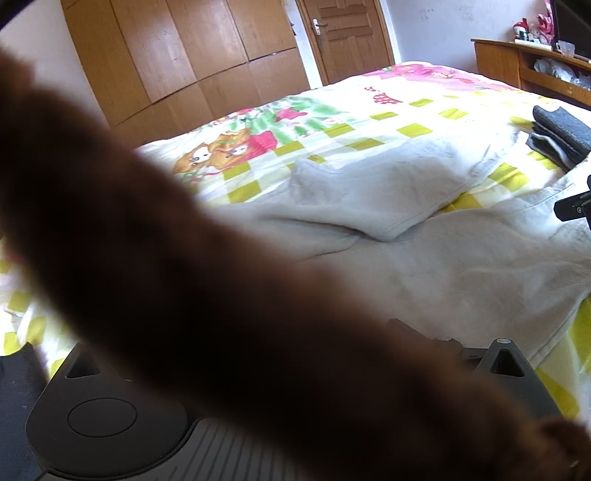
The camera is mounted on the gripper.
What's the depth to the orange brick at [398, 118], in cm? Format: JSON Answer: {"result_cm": null}
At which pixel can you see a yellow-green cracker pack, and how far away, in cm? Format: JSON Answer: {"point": null, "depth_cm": null}
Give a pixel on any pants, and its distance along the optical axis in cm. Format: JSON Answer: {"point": [462, 266], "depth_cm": 21.8}
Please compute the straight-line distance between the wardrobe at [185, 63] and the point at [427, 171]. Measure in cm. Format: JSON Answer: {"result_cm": 219.1}
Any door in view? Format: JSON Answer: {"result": true}
